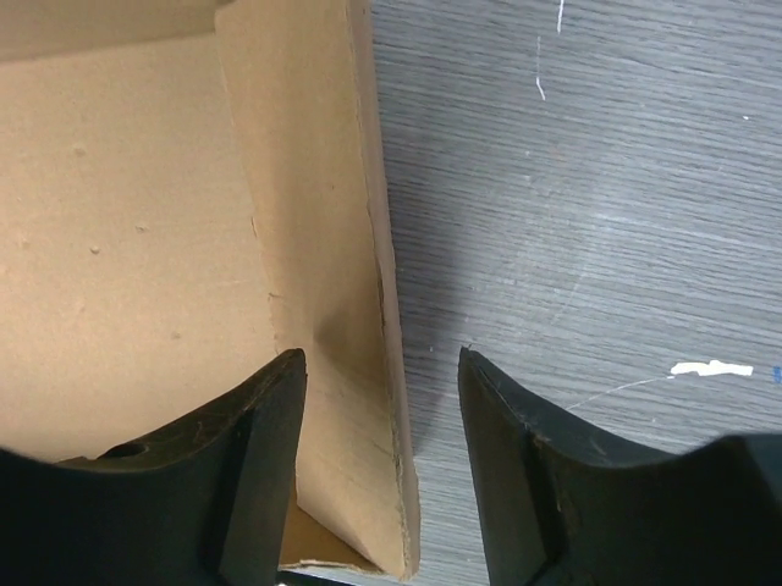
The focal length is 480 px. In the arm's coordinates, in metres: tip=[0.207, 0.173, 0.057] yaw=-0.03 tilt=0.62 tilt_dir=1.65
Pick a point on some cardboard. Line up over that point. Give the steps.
Cardboard: at (193, 206)
Going straight down, the gripper lands at: (388, 312)
Offset right in the image ≈ -0.076 m
Offset up in the image ≈ 0.043 m
Image right, in the arm's axes = (cos(yaw), sin(yaw)) = (cos(-0.03), sin(-0.03)) = (1.000, -0.030)
Image up, in the arm's axes = (-sin(yaw), cos(yaw)) = (0.030, 1.000)
Move = offset right × image right + offset up × image up = -0.076 × (1.000, -0.030) + 0.043 × (0.030, 1.000) = (-0.075, 0.045) m
Goal = tip + move = (0.207, 0.173) + (-0.075, 0.045) = (0.132, 0.218) m
Distance to move = √((-0.075)² + 0.045²) = 0.087 m
Lined up to begin with (within 0.02 m)? 0.087 ≥ 0.02, so no
